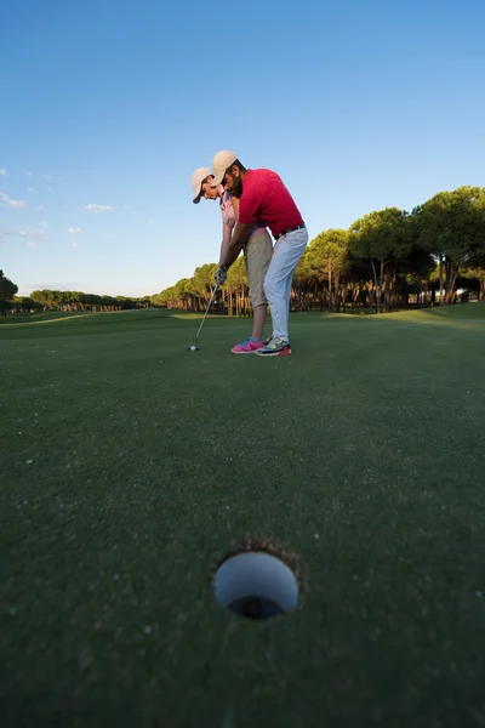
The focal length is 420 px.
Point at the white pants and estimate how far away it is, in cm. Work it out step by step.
Pixel: (283, 278)
Opposite edges: (273, 337), (291, 232)
Span in pixels = √((291 − 273)² + (337 − 232)²) = 107 px
Real span ≈ 80.8 cm
Distance from the camera = focal length × real span / span in pixels = 420 × 80.8 / 107 = 317.2 cm
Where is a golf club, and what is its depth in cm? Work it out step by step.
Pixel: (201, 324)
Opposite edges: (192, 351), (216, 285)
Span in pixels = √((216 − 192)² + (351 − 285)²) = 70 px
Real span ≈ 55.9 cm
Distance from the camera = focal length × real span / span in pixels = 420 × 55.9 / 70 = 335.4 cm
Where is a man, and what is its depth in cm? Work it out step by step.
Pixel: (281, 227)
Opposite edges: (233, 152), (289, 353)
Span in pixels = √((289 − 233)² + (353 − 152)²) = 209 px
Real span ≈ 156.0 cm
Distance from the camera = focal length × real span / span in pixels = 420 × 156.0 / 209 = 313.5 cm
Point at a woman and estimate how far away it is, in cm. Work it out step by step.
Pixel: (250, 252)
Opposite edges: (206, 168), (262, 347)
Span in pixels = √((262 − 206)² + (347 − 168)²) = 188 px
Real span ≈ 154.5 cm
Distance from the camera = focal length × real span / span in pixels = 420 × 154.5 / 188 = 345.2 cm
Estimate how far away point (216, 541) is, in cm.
115.2
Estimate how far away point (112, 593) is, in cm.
105.2
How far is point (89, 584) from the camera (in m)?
1.067
